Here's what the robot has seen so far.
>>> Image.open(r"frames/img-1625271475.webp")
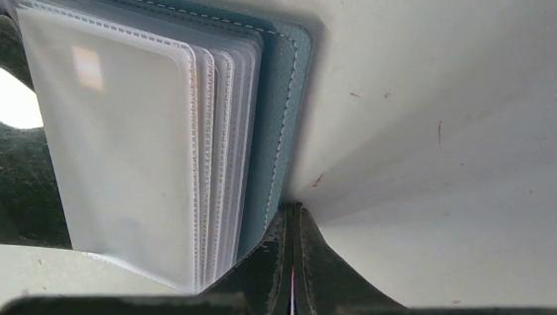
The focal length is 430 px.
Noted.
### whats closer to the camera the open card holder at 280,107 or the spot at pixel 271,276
spot at pixel 271,276

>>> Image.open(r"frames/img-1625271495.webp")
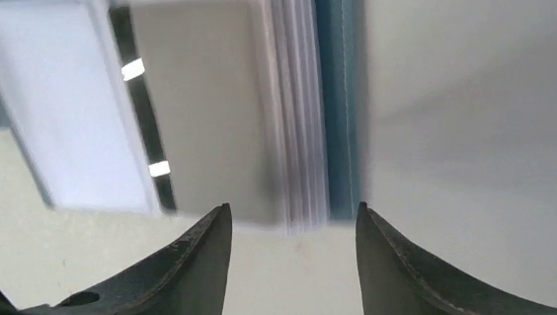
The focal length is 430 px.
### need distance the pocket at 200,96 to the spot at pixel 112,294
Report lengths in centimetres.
9.0

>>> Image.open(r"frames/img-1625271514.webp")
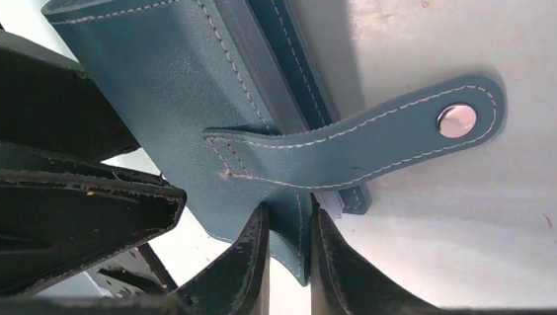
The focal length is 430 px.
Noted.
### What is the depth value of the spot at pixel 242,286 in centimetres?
8.0

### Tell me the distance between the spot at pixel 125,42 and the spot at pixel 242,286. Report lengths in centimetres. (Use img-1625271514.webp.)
7.6

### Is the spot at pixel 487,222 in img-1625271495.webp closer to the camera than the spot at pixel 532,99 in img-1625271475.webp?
no

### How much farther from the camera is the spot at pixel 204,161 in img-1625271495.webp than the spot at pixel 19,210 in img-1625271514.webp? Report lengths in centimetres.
6.6

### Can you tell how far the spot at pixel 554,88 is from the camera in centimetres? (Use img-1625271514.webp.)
9.3

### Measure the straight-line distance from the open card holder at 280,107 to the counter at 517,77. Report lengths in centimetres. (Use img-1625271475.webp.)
6.4

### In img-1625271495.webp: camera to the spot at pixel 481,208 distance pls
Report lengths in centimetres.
16.3

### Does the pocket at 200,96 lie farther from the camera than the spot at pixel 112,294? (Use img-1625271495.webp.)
yes

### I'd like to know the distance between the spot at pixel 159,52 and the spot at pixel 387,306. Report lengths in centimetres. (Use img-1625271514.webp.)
8.7

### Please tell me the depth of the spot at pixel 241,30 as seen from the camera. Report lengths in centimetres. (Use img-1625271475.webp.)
11.2

